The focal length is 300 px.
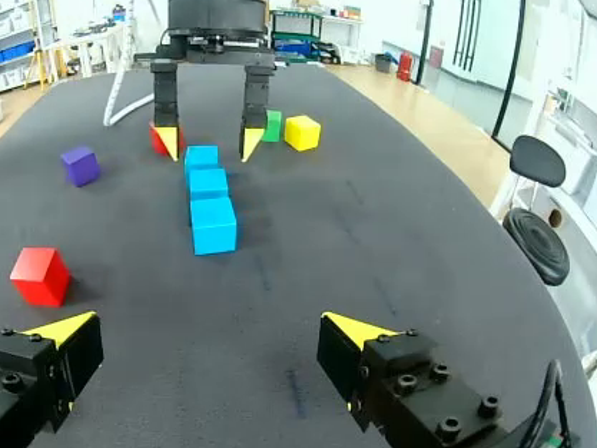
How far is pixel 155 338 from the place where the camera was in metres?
0.159

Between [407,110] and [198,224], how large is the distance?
10.284 feet

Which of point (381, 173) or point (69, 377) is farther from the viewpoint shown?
point (381, 173)

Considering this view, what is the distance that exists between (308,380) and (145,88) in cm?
54.3

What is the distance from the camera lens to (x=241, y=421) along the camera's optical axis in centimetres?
13.5

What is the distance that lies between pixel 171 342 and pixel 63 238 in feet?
0.449

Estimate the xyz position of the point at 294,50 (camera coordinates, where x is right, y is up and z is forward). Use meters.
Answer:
(0.057, 2.200, 3.448)

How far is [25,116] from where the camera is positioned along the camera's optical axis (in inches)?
14.11

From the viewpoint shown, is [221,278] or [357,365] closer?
[357,365]

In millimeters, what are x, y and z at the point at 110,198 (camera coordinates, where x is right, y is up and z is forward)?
(-172, 23, 242)

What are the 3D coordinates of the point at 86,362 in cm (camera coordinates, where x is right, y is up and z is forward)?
(-6.6, -4.8, 7.4)

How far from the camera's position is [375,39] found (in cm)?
397.8

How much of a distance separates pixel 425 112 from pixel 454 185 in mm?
3077

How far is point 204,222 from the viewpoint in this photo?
20.1 cm

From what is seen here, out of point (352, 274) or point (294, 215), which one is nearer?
point (352, 274)

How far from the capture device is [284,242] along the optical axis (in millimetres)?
239

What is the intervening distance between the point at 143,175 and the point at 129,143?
0.079 metres

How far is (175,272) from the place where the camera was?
0.198 metres

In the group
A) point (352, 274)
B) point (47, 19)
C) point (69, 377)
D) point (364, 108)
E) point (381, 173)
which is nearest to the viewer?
point (69, 377)

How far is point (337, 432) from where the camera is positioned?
5.44 inches

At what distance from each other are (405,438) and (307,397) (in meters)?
0.113

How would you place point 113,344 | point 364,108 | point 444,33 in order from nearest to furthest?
point 113,344 → point 364,108 → point 444,33

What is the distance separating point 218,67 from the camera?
1.954 feet
